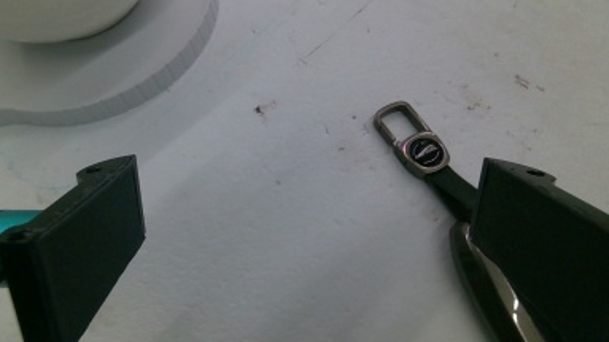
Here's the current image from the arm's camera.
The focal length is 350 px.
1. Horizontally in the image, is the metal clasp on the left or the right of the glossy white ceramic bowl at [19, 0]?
Right
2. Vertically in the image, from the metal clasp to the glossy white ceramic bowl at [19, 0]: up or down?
Up
